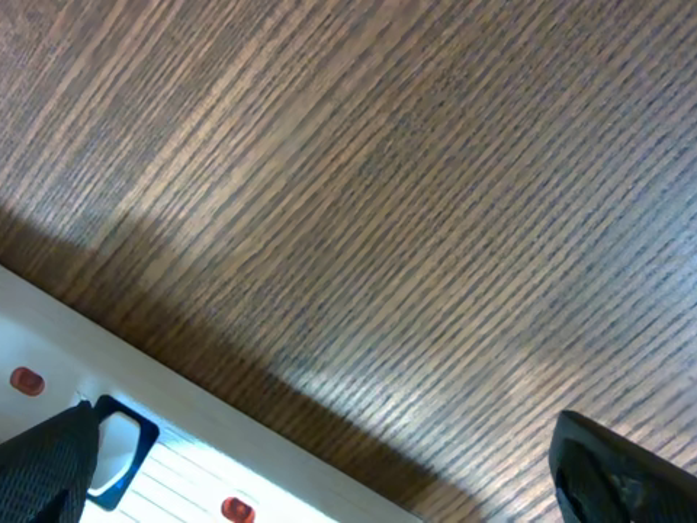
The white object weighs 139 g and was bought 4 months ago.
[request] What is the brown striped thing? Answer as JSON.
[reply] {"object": "wood-grain surface"}
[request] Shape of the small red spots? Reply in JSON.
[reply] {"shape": "oval"}
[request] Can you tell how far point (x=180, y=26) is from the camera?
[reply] Approximately 10.5 centimeters.
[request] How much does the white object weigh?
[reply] 139 g
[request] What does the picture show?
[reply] Black gripper fingertips over a brown wood-grain surface, with a white object with red spots and a dark blue-framed white part at the lower left.
